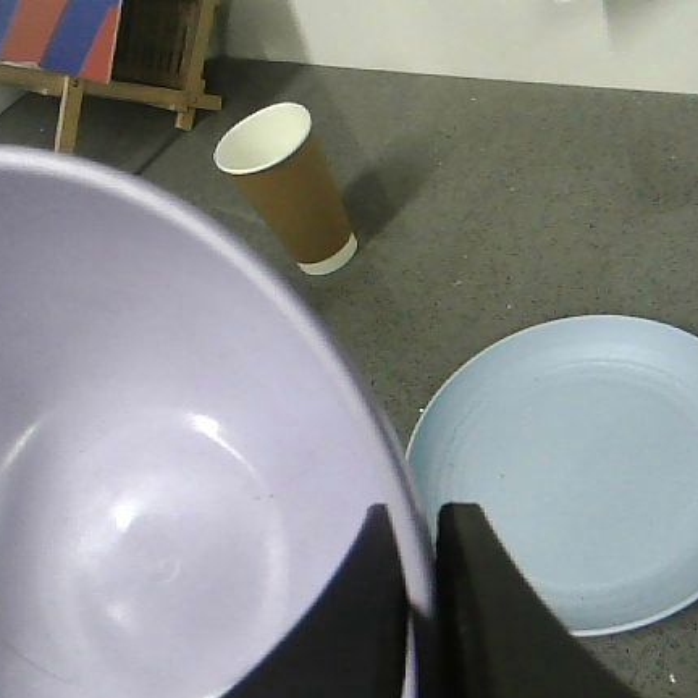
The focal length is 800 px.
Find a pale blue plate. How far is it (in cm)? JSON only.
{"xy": [595, 470], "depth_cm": 49.9}
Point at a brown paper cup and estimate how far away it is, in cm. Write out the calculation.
Position in the image: (288, 188)
Edge pixels: (252, 113), (315, 275)
Size in pixels = √((315 - 252)² + (275 - 113)²) = 174 px
True size ≈ 14.7 cm
Distance from the camera = focal length × true size / size in pixels = 800 × 14.7 / 174 = 67.6 cm
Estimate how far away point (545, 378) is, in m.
0.555
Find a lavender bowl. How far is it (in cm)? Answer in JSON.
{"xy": [123, 483], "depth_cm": 16.2}
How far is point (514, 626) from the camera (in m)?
0.083
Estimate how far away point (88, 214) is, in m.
0.129
